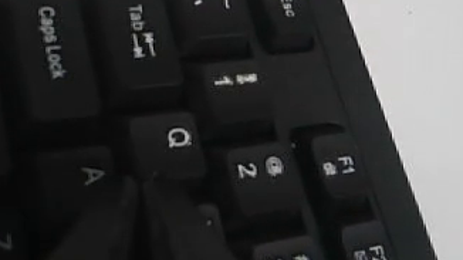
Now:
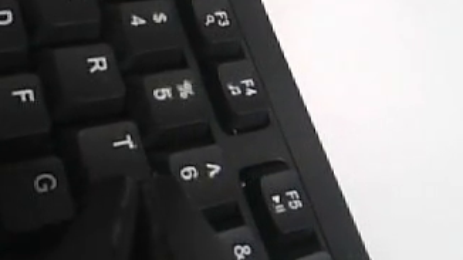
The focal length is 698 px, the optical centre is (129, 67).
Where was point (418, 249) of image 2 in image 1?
out of view
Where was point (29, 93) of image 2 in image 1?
out of view
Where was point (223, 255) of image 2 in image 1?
on the gripper
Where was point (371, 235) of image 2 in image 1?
out of view
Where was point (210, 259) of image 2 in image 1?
on the gripper
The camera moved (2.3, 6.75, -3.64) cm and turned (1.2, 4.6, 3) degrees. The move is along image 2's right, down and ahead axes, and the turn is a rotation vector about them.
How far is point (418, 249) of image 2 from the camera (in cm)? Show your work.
In image 1: out of view, so can't triangulate
Depth ≈ 20.1 cm
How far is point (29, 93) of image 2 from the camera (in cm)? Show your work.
In image 1: out of view, so can't triangulate
Depth ≈ 14.6 cm
